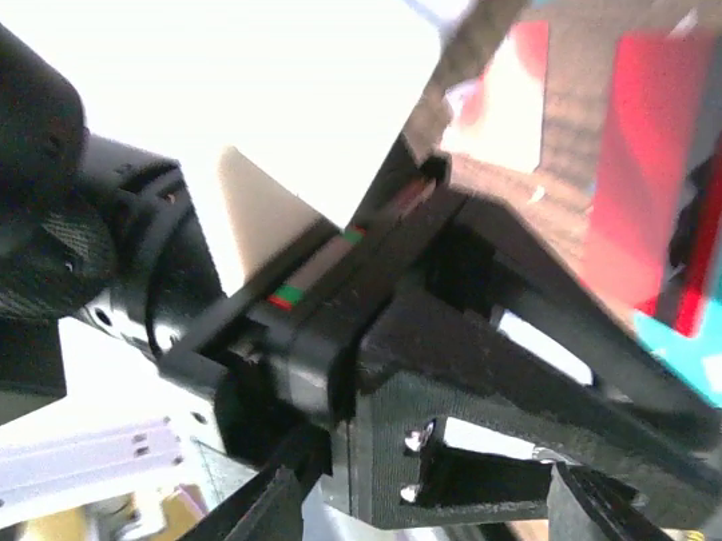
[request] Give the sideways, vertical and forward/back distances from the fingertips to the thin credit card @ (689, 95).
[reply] right: 7.4 cm, up: 6.4 cm, forward: 8.8 cm
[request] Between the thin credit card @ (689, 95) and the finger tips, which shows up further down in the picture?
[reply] the finger tips
